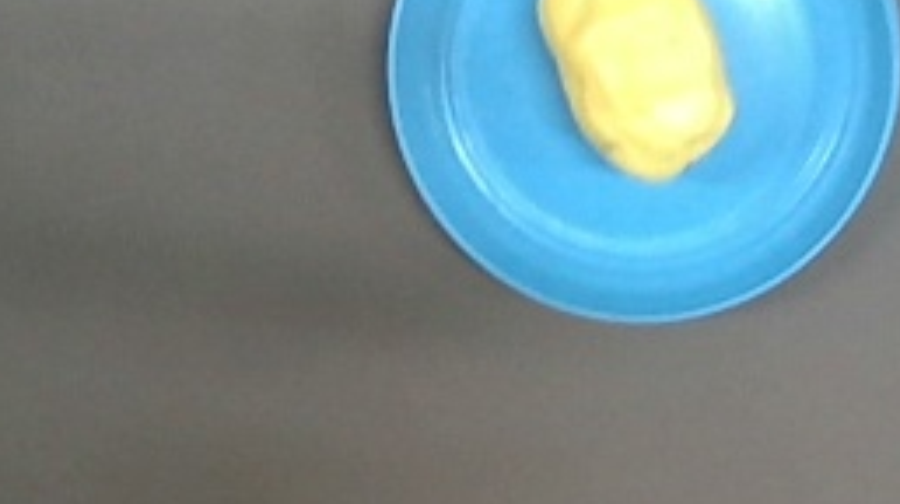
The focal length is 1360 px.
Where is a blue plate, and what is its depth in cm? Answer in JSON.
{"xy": [600, 243], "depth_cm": 55.2}
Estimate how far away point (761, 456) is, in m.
0.58
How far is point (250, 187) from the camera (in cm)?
56.9
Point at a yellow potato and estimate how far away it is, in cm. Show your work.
Pixel: (625, 19)
Edges: (566, 86), (712, 28)
Apparent size = √((712 - 566)² + (86 - 28)²) = 157 px
Physical size ≈ 5.7 cm
Distance from the camera = focal length · physical size / apparent size = 1360 · 5.7 / 157 = 49.4 cm
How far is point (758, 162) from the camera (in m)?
0.54
